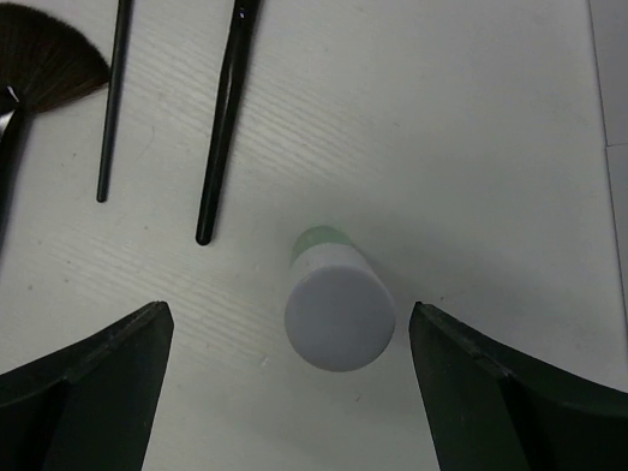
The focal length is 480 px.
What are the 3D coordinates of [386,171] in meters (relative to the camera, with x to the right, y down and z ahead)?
(0.035, -0.032, 0.236)

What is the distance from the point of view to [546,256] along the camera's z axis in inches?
9.56

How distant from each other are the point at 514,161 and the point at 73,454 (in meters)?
0.224

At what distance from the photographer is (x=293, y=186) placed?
0.236 m

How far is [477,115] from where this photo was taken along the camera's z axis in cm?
23.5

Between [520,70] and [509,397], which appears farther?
[520,70]

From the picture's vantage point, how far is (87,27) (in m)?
0.225

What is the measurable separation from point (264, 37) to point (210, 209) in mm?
87

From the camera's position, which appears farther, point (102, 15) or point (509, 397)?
point (102, 15)

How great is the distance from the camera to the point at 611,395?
0.077 m

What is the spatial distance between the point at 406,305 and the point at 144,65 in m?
0.177

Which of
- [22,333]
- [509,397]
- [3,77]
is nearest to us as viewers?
[509,397]

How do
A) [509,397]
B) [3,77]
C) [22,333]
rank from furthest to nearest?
[22,333]
[3,77]
[509,397]

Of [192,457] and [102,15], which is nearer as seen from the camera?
[102,15]

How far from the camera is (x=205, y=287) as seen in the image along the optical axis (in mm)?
240

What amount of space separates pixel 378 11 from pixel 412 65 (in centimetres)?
3.0

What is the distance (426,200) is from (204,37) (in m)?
0.134

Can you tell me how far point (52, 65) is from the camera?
219 mm

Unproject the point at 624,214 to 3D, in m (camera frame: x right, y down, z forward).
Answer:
(0.149, -0.010, 0.233)

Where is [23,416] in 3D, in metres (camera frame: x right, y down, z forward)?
(-0.043, 0.027, 0.067)

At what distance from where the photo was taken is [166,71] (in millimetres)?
228

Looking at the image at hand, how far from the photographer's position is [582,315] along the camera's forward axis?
24.6 cm

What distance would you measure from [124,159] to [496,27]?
19.1 centimetres
